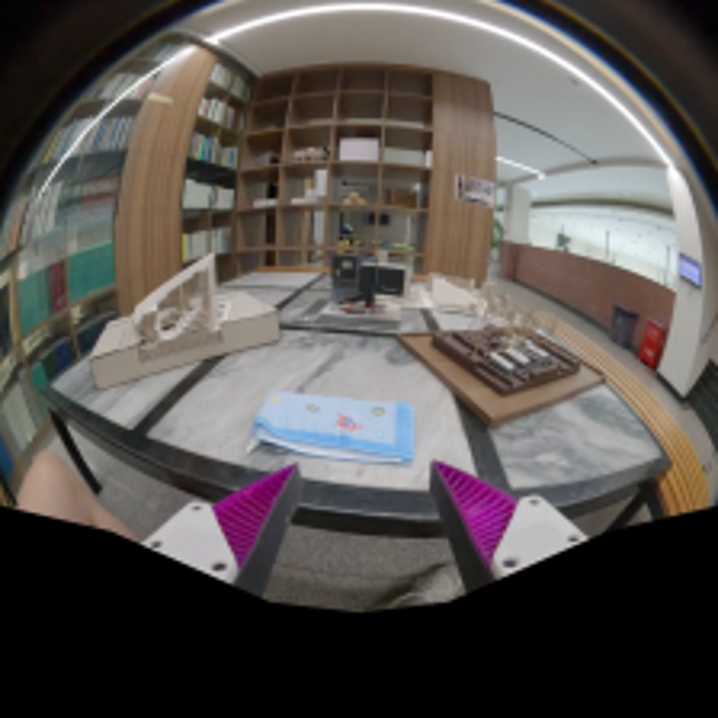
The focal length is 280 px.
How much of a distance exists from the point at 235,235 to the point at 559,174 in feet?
22.79

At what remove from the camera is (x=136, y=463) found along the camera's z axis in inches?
12.92

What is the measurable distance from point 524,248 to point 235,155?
21.523 feet

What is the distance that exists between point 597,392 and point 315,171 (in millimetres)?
3406

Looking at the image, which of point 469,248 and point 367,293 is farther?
point 469,248

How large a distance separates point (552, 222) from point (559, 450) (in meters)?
7.90

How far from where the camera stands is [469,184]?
7.867 ft

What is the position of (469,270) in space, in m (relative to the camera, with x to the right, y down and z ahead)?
(1.195, -0.950, 2.785)

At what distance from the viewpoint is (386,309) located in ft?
3.49

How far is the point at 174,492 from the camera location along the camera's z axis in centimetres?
84.0

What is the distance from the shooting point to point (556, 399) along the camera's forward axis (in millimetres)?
533

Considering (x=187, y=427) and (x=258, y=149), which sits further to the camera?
(x=258, y=149)

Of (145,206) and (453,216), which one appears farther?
(453,216)

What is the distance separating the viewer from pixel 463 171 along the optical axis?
2.34m

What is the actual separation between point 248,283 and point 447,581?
1.73 metres

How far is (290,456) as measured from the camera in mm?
384

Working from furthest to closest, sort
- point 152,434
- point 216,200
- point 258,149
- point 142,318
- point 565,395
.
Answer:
1. point 258,149
2. point 216,200
3. point 565,395
4. point 142,318
5. point 152,434

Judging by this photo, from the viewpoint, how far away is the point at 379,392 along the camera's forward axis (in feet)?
1.83

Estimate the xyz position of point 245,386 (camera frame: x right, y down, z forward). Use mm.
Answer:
(-237, 58, 548)

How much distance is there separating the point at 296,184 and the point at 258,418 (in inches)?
152.89

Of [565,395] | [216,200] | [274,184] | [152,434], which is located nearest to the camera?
[152,434]

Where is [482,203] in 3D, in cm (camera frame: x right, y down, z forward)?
(132.2, -166.5, 247.0)

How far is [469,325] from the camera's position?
1.02 metres
